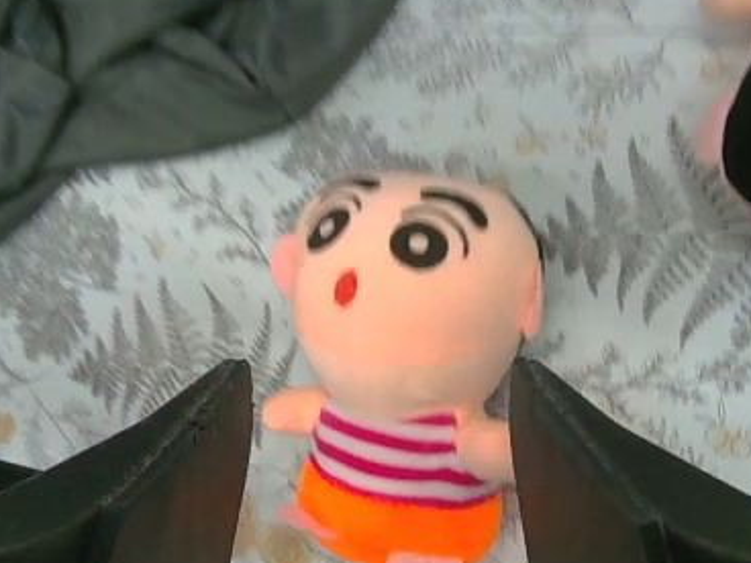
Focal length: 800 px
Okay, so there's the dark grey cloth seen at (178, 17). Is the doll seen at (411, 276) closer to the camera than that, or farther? Closer.
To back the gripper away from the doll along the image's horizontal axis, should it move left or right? Left.
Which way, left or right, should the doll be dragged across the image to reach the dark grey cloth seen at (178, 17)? Left.
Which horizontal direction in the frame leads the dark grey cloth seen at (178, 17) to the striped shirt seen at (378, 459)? Right.
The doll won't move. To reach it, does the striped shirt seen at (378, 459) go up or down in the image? Up.
